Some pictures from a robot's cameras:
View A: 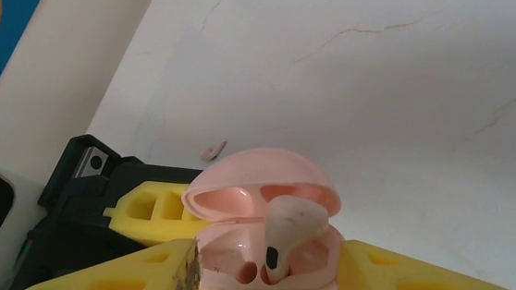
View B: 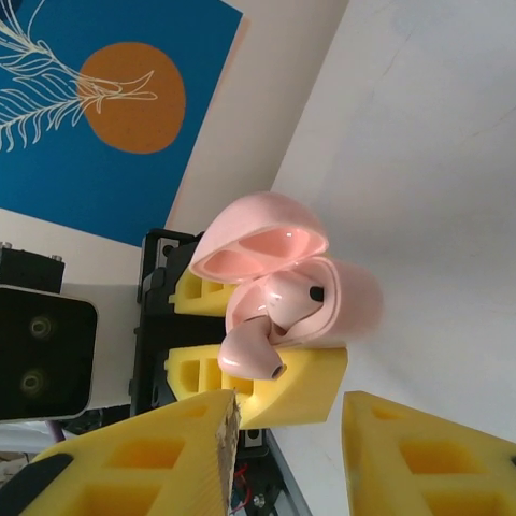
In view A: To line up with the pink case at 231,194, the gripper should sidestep left.
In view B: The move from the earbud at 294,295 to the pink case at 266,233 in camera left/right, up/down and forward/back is 7 mm to the left, 15 mm up and 8 mm forward.
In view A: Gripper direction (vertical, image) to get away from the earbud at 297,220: down.
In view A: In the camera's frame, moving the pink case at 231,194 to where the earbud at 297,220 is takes 18 mm to the right, 3 mm down and 19 mm back.
